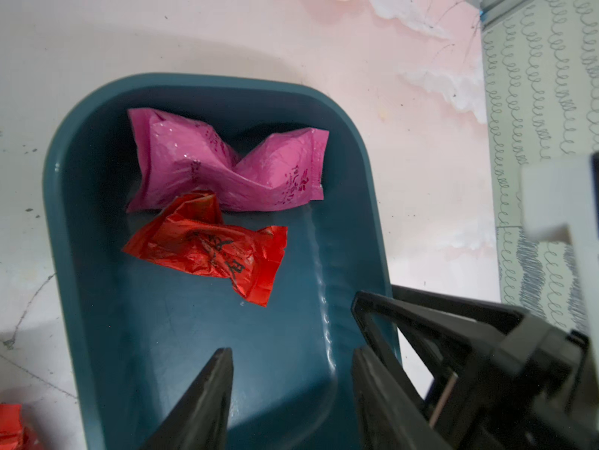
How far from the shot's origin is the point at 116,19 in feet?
0.510

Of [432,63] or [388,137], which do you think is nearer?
[388,137]

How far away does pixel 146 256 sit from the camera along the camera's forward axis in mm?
140

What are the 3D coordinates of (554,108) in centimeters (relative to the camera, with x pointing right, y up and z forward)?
(36.9, 15.8, 37.1)

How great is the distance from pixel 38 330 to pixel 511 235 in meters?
0.569

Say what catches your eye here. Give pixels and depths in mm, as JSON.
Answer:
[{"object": "dark teal rounded plastic tub", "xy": [54, 218], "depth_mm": 92}]

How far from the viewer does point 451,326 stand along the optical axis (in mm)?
127

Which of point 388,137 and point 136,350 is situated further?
point 388,137

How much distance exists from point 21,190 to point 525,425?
10.10 inches

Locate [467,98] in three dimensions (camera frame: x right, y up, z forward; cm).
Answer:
(23.2, 16.4, 35.1)

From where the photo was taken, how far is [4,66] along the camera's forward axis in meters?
0.130

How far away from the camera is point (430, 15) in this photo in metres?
0.319

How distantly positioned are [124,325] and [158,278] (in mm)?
30

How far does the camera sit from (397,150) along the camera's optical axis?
0.914 ft

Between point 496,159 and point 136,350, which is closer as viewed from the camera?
point 136,350

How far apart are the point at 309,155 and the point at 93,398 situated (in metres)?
0.152

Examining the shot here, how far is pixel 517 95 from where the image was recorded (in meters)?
0.408

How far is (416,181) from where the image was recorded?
291 millimetres
